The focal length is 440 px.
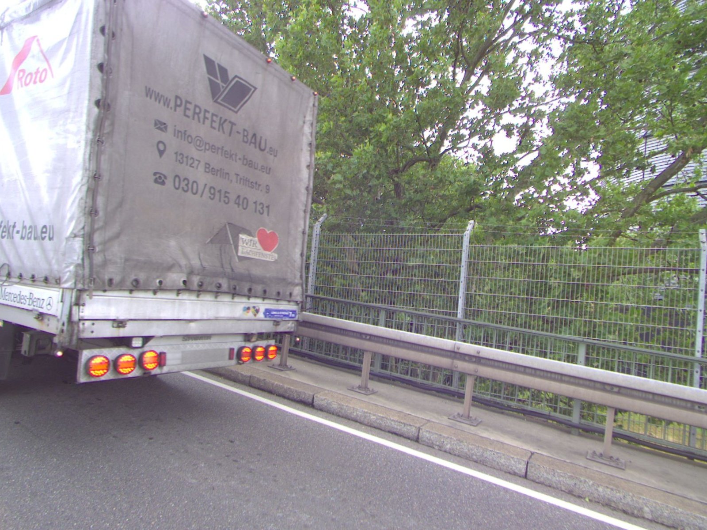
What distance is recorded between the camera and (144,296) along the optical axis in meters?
3.06

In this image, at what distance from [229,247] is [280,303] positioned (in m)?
0.76

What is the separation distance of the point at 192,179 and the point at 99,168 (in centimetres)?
71

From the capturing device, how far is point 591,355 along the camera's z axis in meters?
5.24

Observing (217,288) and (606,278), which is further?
(606,278)

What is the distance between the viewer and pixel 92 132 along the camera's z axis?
273cm

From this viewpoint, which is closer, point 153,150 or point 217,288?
point 153,150

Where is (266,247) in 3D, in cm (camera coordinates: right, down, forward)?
(-82, -15, 412)

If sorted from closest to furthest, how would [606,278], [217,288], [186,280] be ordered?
[186,280], [217,288], [606,278]

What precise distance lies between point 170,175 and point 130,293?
2.86 feet

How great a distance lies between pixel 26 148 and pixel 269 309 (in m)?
2.16

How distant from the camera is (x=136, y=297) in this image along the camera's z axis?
9.87ft

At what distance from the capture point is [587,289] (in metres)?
5.79

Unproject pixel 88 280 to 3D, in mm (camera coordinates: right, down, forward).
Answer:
(-1619, 94, 2696)

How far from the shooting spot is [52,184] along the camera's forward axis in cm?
298

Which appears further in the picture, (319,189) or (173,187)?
(319,189)

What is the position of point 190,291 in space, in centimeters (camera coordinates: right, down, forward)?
(-123, 20, 333)

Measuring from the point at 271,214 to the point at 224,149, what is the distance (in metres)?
0.74

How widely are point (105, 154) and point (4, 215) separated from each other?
1.25 meters

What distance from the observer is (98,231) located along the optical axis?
2770 millimetres

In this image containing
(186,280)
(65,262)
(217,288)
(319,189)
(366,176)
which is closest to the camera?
(65,262)

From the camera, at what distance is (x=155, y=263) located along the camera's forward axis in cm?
314

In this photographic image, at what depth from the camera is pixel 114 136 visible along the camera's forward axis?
9.31 ft
